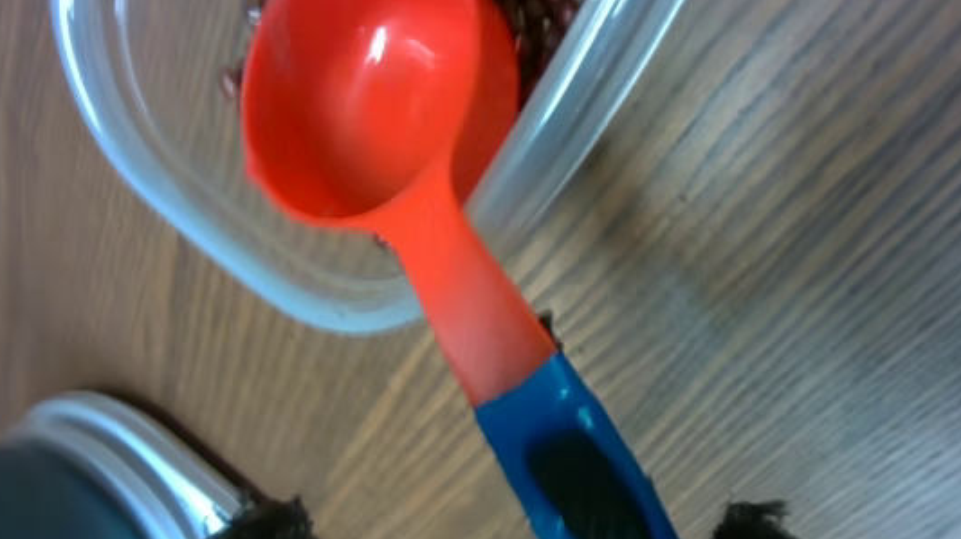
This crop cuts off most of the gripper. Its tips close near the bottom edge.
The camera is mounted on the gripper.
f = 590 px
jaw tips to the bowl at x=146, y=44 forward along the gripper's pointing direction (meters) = 0.172
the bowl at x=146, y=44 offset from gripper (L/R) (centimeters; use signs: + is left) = +14.2
